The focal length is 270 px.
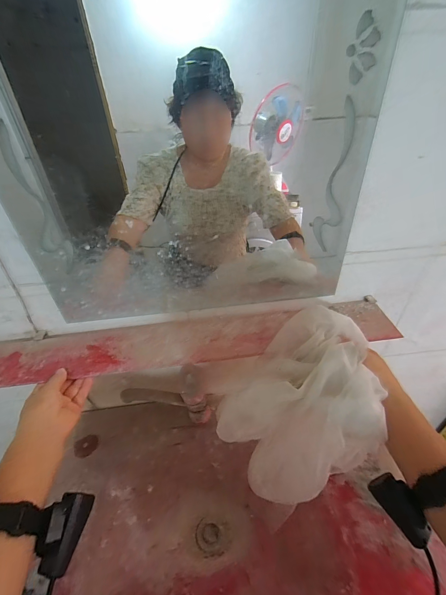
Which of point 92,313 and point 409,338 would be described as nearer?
point 92,313

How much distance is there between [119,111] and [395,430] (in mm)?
2289

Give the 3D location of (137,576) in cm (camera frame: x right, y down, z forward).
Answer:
(-16.1, 52.7, 51.8)

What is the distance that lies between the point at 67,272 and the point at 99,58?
197.0 centimetres

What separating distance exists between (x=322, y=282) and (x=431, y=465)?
294mm

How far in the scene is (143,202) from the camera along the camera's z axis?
2.676ft

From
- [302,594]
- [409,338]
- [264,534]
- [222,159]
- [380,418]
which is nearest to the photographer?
[380,418]

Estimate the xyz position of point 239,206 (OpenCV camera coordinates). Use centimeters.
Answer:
(5.6, -30.5, 91.9)

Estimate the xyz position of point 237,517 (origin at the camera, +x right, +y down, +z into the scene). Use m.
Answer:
(0.031, 0.476, 0.591)

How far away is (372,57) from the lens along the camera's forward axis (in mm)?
309

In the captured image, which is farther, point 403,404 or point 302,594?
point 302,594

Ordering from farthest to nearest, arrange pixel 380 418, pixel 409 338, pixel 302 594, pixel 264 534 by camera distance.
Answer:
pixel 409 338, pixel 264 534, pixel 302 594, pixel 380 418

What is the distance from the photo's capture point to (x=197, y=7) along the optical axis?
156.6 cm

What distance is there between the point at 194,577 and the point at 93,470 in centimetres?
28.3

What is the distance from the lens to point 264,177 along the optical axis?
86.2 centimetres

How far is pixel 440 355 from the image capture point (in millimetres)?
726

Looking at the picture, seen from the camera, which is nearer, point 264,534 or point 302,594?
point 302,594

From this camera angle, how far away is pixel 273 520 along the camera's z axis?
53.7cm

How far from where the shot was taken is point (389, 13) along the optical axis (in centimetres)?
28.9

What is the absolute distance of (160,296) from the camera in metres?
0.48

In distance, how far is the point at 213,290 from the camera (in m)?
0.49

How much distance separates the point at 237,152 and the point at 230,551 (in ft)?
3.41

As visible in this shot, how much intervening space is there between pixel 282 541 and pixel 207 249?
2.662ft
